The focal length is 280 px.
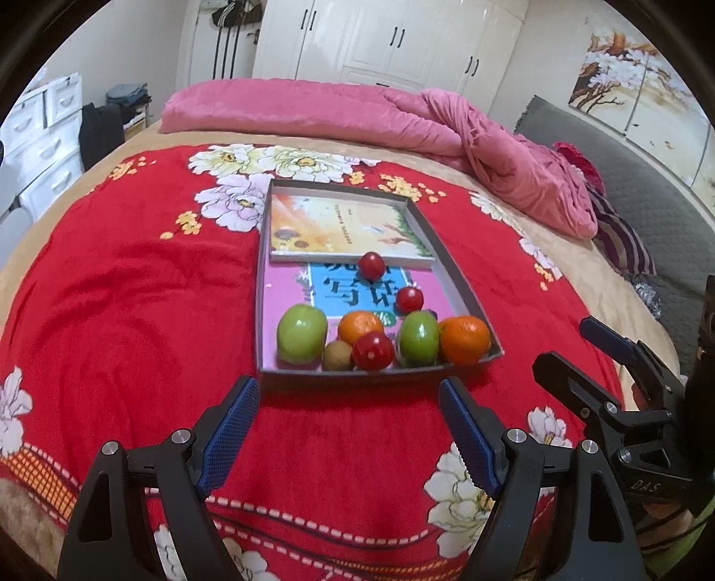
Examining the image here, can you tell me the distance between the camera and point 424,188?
1.646ft

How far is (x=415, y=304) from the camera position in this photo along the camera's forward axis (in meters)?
0.27

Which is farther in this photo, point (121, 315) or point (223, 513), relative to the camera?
point (121, 315)

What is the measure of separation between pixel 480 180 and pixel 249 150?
650 mm

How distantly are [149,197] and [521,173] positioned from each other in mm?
818

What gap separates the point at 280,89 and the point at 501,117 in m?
2.64

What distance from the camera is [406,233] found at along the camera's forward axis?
14.89 inches

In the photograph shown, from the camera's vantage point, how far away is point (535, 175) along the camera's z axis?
1.862 feet

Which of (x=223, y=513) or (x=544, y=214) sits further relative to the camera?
(x=544, y=214)

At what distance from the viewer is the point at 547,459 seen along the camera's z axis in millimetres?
60

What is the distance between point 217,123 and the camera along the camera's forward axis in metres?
0.55

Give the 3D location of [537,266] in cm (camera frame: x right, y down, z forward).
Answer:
(33.9, -7.3, 42.0)

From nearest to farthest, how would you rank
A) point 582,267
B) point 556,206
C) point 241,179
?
point 241,179 → point 582,267 → point 556,206

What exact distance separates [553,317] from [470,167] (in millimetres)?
612

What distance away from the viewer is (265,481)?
0.15 meters

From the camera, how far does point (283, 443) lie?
0.18 meters

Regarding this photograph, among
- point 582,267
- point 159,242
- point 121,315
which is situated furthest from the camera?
point 582,267

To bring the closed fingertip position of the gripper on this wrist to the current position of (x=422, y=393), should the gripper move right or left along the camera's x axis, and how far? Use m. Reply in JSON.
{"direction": "right", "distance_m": 0.063}

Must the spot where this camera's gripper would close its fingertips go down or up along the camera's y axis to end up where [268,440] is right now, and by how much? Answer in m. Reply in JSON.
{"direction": "down", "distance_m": 0.061}

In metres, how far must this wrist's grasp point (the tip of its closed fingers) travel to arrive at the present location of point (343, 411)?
0.09

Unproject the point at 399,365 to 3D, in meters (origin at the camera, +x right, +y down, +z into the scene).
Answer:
(0.041, 0.051, 0.232)

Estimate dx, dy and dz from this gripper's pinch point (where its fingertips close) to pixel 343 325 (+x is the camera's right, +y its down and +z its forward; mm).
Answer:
(-7, -19, 95)

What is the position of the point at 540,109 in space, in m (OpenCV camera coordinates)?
(1.462, -1.530, 1.339)

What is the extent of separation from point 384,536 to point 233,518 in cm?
10.7

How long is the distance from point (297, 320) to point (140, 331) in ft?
0.50

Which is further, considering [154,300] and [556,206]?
[556,206]

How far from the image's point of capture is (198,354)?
0.20 meters
